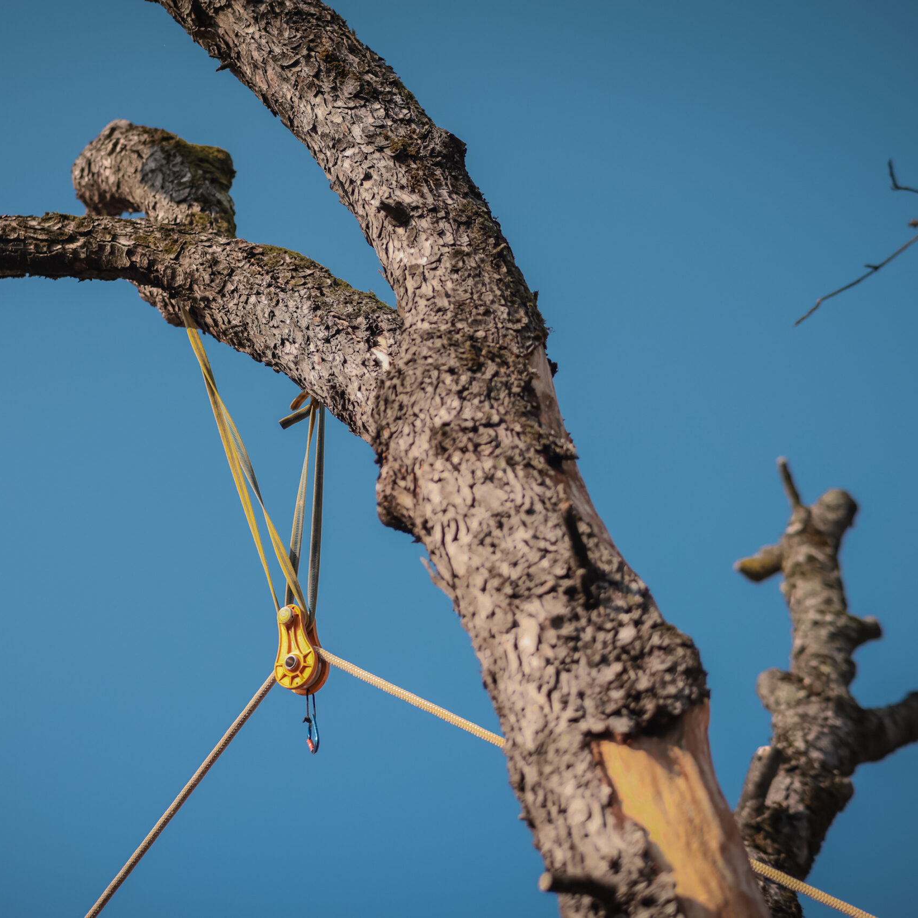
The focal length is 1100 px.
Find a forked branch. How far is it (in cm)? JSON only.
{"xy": [138, 253], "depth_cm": 177.0}
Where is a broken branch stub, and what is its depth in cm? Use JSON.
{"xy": [156, 178], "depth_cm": 213.2}
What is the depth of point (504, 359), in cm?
138.2
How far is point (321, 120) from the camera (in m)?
1.61
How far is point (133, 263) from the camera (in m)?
1.77
